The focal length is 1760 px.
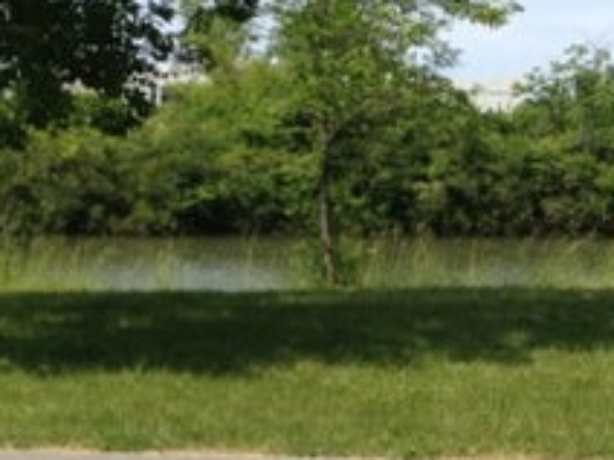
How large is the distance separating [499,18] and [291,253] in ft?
14.1

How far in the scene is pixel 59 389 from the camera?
11.4 metres

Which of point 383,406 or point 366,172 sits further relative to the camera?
point 366,172

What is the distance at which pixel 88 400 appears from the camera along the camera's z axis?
35.7 feet

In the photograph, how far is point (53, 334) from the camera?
14272 mm

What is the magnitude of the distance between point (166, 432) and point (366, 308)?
6.44m

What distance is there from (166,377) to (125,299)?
19.3 feet

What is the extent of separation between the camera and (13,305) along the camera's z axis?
1684 cm

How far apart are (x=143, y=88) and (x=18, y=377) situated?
3814 millimetres

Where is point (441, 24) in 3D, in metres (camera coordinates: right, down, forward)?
(1.81, -2.77, 23.68)

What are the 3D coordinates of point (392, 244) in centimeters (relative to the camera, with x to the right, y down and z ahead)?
(126, 21, 2607)

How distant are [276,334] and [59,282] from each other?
325 inches

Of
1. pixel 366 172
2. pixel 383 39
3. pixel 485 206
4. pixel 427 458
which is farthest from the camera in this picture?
pixel 485 206

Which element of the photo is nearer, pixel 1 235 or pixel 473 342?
pixel 473 342

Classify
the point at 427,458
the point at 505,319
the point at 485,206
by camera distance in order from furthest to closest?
1. the point at 485,206
2. the point at 505,319
3. the point at 427,458

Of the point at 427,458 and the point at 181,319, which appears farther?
the point at 181,319

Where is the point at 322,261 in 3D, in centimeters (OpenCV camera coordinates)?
(20, 40, 2214)

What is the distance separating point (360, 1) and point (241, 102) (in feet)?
19.2

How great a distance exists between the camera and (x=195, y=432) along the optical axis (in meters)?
9.77

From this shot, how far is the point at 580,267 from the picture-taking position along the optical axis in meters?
23.6

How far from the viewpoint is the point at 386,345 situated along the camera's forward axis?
13370 millimetres

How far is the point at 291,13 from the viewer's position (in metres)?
23.7

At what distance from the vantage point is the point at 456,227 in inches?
1664
